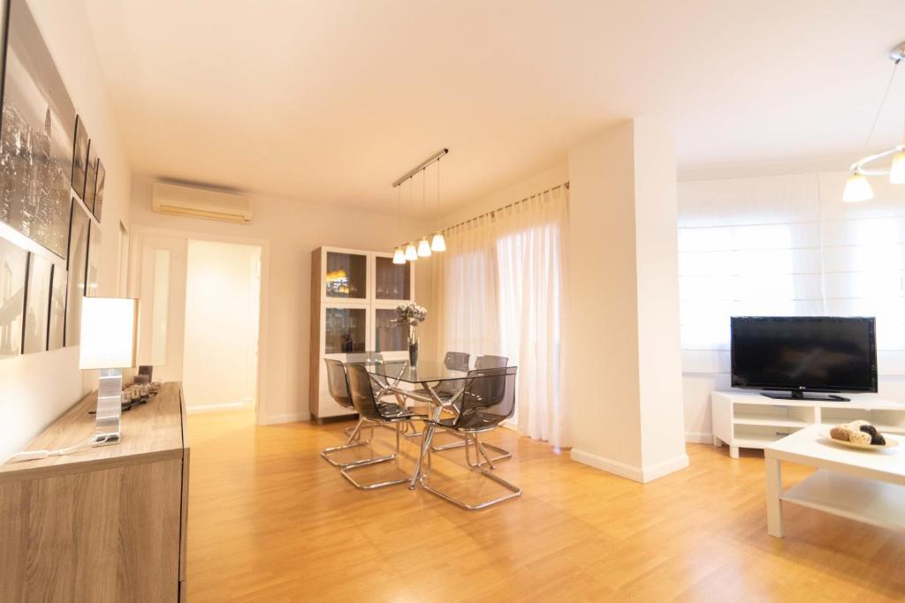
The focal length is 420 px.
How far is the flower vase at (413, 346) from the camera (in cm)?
366.2
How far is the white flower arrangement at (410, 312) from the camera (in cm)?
368.9
